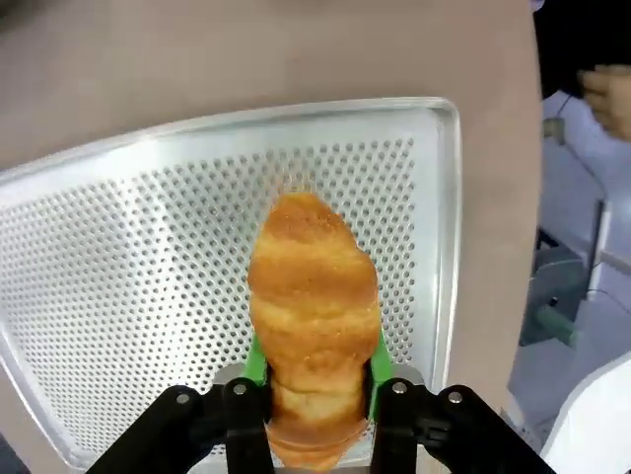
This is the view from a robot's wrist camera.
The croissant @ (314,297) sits 4.2 inches from the camera.
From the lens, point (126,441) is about 3.0 inches away.
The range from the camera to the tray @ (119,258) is 8.7 inches.
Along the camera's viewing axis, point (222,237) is 8.9 inches out.
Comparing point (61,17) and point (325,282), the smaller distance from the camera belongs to point (325,282).
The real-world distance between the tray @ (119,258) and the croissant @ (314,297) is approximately 7.0 inches.
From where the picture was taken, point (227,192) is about 8.5 inches away.
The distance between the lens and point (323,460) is 4.7 inches.
